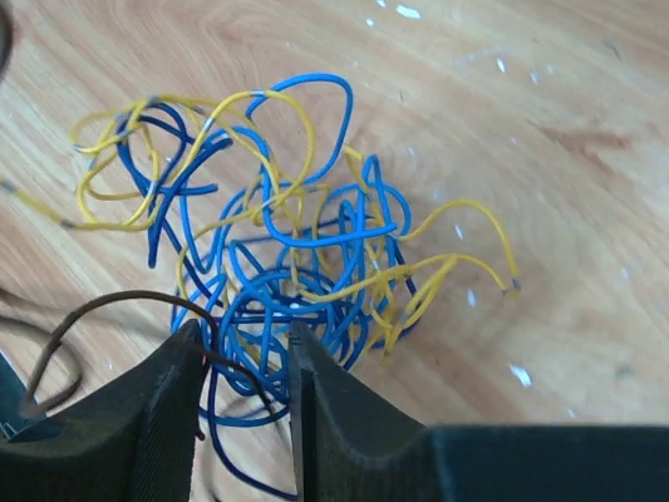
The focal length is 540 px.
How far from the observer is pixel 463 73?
7.21 inches

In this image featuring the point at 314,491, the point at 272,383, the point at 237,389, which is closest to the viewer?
the point at 314,491

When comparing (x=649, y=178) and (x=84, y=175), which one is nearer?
(x=649, y=178)

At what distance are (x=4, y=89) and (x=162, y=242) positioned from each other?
130mm

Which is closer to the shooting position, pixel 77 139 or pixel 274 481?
pixel 274 481

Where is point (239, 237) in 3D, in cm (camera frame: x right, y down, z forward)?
(-3.5, -0.5, 19.3)

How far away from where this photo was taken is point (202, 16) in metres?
0.22

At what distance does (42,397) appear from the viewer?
0.709ft

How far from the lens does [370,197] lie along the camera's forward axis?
184 millimetres

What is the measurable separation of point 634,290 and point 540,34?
8.3 centimetres

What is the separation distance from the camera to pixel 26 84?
24.6 centimetres

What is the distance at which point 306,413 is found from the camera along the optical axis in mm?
96

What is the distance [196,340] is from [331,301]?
42 mm

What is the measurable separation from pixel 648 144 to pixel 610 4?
0.148ft

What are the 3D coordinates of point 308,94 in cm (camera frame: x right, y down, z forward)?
(-1.0, -5.7, 19.9)

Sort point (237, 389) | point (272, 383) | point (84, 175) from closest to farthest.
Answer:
1. point (272, 383)
2. point (237, 389)
3. point (84, 175)

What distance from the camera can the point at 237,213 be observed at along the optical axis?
0.642 ft

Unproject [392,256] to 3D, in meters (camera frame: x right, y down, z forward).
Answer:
(0.018, 0.002, 0.176)

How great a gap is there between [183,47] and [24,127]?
0.09 metres

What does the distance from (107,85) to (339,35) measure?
10.7 centimetres

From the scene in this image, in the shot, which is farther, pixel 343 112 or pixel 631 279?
pixel 343 112

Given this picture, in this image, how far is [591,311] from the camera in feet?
0.53

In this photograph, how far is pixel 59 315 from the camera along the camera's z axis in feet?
0.72
